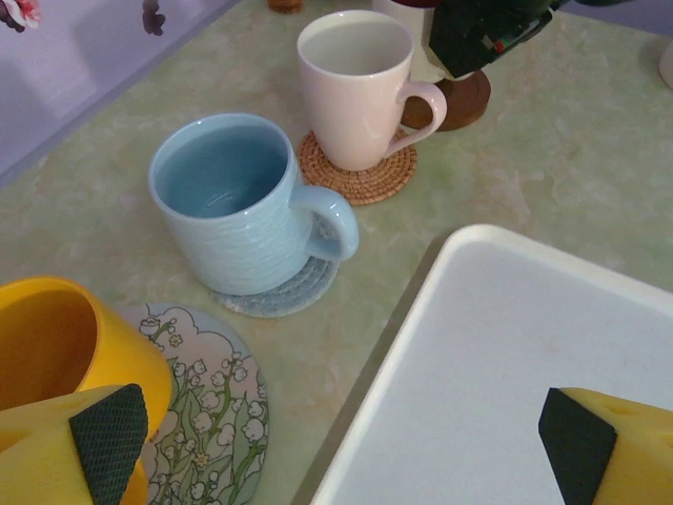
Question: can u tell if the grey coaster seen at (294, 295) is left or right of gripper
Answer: left

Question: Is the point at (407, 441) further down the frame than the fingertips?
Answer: yes

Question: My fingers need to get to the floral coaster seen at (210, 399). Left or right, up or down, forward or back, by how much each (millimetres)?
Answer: 85 to the left, 141 down, 116 forward

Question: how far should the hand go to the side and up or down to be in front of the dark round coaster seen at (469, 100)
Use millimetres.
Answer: 120 to the right, 7 up

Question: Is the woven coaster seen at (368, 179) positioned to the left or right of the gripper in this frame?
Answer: right

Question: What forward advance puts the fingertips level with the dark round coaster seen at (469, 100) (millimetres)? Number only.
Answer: 351

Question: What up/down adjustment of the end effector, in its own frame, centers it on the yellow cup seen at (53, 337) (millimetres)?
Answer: 86 down

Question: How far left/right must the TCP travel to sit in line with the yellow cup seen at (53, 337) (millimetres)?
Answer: 168 to the left

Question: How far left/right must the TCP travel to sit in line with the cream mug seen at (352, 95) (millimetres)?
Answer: 5 to the right

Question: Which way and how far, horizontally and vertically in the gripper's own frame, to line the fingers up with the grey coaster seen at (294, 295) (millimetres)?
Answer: 35 to the left, 100 down

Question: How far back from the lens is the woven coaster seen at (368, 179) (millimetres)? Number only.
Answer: 353

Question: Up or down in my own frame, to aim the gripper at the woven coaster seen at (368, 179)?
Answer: down

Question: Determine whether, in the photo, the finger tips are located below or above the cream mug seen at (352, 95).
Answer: below

